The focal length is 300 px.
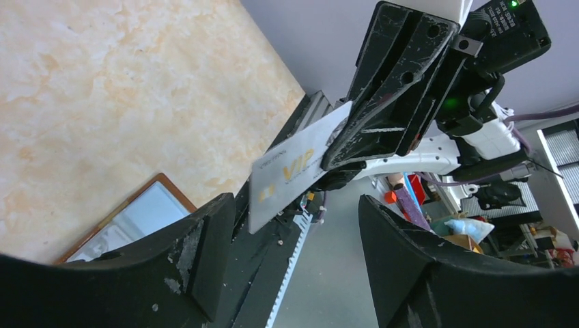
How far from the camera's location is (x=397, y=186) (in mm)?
909

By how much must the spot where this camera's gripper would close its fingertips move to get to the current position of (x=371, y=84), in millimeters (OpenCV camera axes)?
(53, -74, 52)

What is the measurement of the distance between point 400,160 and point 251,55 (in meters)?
0.365

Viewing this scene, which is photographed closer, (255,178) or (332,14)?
(255,178)

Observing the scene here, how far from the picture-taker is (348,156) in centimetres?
20.5

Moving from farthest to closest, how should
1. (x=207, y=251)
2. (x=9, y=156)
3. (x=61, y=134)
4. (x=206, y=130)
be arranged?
(x=206, y=130) > (x=61, y=134) > (x=9, y=156) > (x=207, y=251)

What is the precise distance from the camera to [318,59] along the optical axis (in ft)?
2.387

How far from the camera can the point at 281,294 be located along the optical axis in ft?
1.530

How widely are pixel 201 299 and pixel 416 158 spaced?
465 millimetres

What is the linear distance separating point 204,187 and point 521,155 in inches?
19.57

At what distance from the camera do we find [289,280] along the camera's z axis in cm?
49.0

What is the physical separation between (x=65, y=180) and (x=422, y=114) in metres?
0.349

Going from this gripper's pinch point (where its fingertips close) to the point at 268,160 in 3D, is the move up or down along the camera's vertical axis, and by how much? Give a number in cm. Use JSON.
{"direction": "up", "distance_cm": 2.1}

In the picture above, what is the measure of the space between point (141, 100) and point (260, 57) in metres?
0.309

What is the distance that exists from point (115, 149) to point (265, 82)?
348 millimetres

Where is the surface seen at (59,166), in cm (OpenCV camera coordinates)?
(-24.4, 0.2, 30.4)

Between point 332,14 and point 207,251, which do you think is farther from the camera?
point 332,14

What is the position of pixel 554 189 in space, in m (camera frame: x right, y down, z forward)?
(0.702, 0.069, 0.786)

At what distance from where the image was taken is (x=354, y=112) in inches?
7.66

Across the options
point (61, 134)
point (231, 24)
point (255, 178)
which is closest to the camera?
point (255, 178)

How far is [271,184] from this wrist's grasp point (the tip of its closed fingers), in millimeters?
15

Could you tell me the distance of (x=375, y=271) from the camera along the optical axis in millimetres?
115

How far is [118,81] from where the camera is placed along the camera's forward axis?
0.379 meters

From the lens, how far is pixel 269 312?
0.439 metres

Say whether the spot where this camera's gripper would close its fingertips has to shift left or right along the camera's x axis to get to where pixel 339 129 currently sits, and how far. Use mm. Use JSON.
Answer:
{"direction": "right", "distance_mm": 29}

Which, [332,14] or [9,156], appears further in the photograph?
[332,14]

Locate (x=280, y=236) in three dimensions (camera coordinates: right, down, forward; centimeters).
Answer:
(-2.4, 12.3, 50.2)
